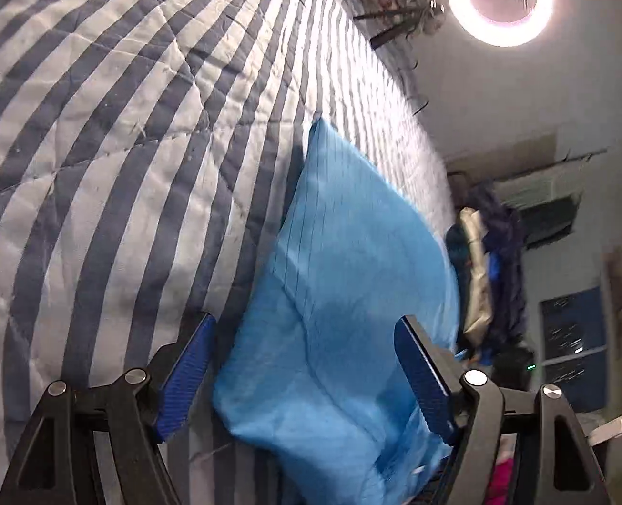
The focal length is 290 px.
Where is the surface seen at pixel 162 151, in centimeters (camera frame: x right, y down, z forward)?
(-6.4, -4.3, 10.9)

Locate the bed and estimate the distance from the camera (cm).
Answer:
(88, 131), 8.1 cm

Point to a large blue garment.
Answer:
(350,303)

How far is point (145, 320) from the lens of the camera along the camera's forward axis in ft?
0.311

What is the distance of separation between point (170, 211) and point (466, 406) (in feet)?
0.410

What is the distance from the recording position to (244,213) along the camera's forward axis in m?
0.144

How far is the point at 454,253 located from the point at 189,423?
59.1 cm

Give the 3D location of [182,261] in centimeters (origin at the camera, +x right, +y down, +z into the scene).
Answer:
(-5.2, 0.4, 11.2)

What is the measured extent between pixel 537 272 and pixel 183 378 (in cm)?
400.2

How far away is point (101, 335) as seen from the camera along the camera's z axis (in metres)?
0.079

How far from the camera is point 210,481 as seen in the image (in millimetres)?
97

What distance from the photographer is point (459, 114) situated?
183.7cm

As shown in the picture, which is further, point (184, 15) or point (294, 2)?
point (294, 2)

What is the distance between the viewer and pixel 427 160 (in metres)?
0.621

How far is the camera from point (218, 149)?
0.440 feet

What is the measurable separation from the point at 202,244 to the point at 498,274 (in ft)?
1.839

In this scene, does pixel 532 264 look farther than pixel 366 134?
Yes

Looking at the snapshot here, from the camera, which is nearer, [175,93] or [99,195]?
[99,195]

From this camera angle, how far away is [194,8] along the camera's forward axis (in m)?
0.127
